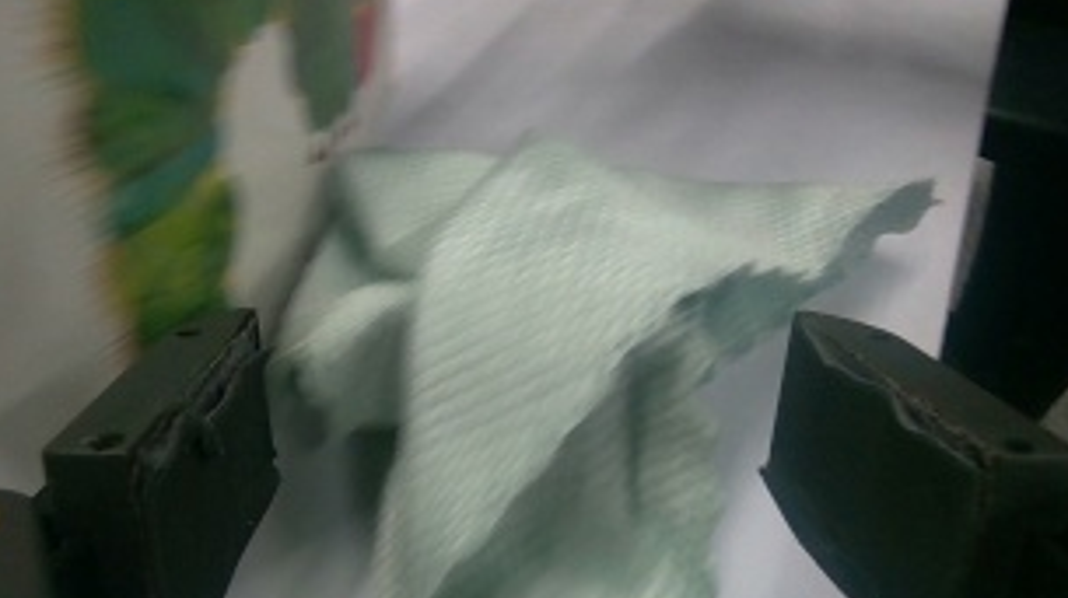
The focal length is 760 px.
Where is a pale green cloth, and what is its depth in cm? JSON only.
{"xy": [534, 288], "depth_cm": 12.9}
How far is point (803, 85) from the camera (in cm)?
25.2
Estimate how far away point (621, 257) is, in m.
0.135
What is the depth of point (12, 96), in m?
0.092
